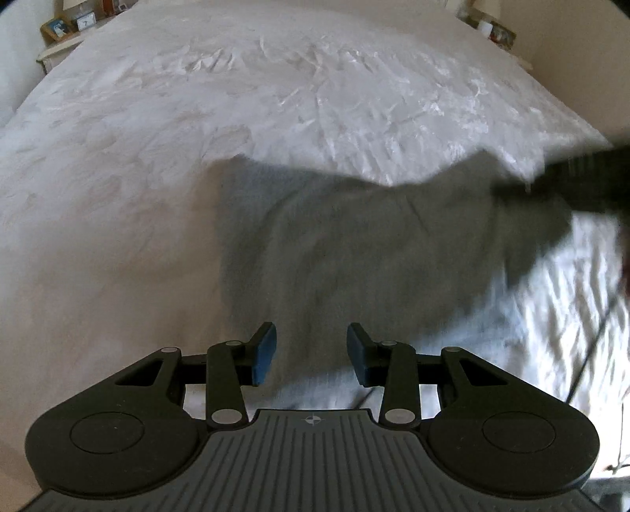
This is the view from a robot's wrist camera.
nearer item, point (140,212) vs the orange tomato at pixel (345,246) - orange tomato not visible
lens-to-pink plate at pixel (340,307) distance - no pink plate in this image
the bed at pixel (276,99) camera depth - 39.5 cm
